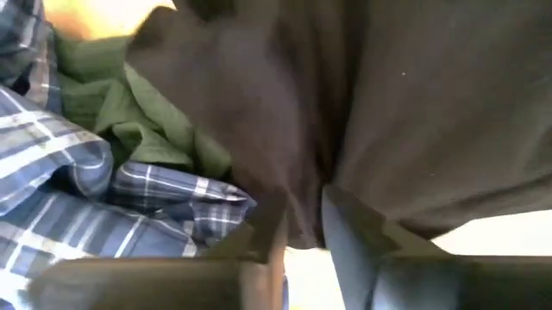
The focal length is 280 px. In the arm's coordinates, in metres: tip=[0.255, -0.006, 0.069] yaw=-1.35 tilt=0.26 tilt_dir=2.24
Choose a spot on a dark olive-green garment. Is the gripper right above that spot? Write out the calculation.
Dark olive-green garment: pixel (147, 129)
Spot straight below the gripper: (321, 134)
Offset right in the image ≈ -0.092 m
Offset up in the image ≈ 0.008 m
Image right, in the arm's axes = (cos(yaw), sin(yaw)) = (cos(-1.35), sin(-1.35)) = (0.219, -0.976)
Image up, in the arm's axes = (-sin(yaw), cos(yaw)) = (0.976, 0.219)
Move = offset right × image right + offset up × image up = -0.092 × (0.219, -0.976) + 0.008 × (0.976, 0.219) = (-0.012, 0.092) m
Target = tip + move = (0.255, -0.006) + (-0.012, 0.092) = (0.243, 0.086) m
Distance to move = √((-0.012)² + 0.092²) = 0.093 m
Lined up (within 0.02 m)? 0.093 ≥ 0.02, so no
